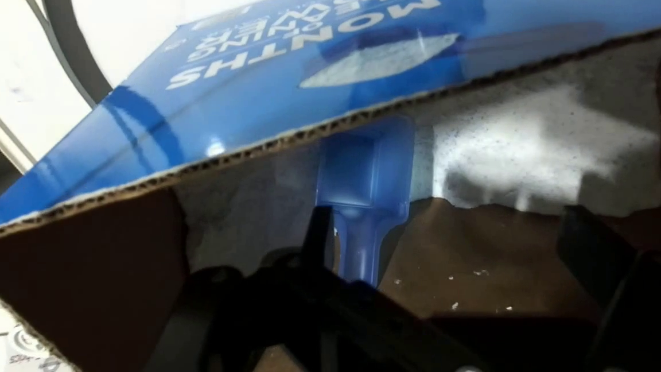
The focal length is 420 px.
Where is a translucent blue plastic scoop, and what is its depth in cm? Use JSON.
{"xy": [365, 167], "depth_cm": 27.4}
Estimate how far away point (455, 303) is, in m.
0.241
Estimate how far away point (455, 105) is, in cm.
29.6
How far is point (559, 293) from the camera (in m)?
0.231
